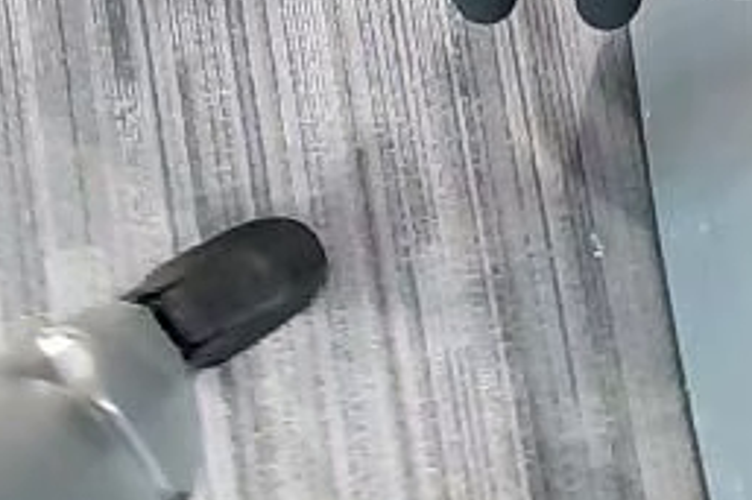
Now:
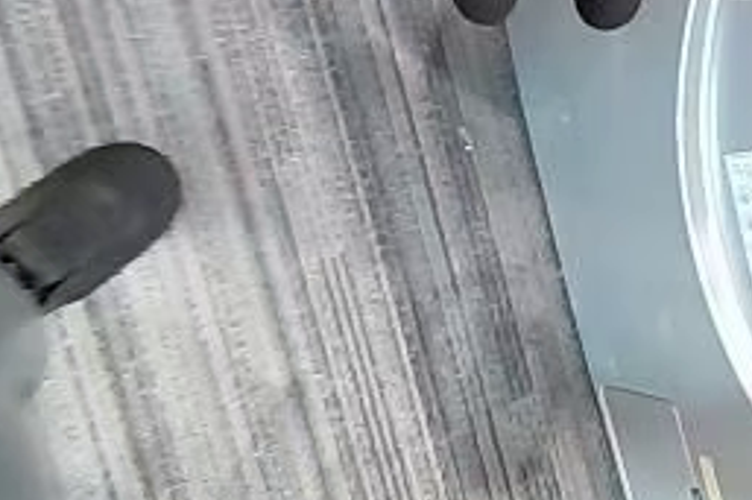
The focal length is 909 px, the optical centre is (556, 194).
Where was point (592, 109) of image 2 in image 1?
[735, 216]
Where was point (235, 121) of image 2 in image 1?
[381, 207]
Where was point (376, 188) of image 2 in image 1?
[506, 284]
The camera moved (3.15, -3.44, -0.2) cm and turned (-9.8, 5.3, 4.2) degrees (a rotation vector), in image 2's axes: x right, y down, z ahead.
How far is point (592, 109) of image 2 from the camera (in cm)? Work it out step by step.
Match in image 1: (735, 216)
Lens distortion: small
Corrected for the turn = (735, 216) rotated by (9.8, -5.3, -4.2) degrees = (646, 50)
Disparity in y = 50 - 109 = -59 px
Pixels from centre = 50 - 194 = -144 px
Depth = (focal length * move down - pixels from centre * move ahead) / disparity = (909 * (-3.44) - (-144) * (-0.2)) / (-59) = (-3126.96 - 28.8) / (-59) = -3155.76 / (-59) = 53.5 cm
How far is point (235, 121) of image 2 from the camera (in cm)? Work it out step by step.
Match in image 1: (381, 207)
Lens distortion: small
Corrected for the turn = (381, 207) rotated by (9.8, -5.3, -4.2) degrees = (285, 65)
Disparity in y = 65 - 121 = -56 px
Pixels from centre = 65 - 194 = -129 px
Depth = (focal length * move down - pixels from centre * move ahead) / disparity = (909 * (-3.44) - (-129) * (-0.2)) / (-56) = (-3126.96 - 25.8) / (-56) = -3152.76 / (-56) = 56.3 cm
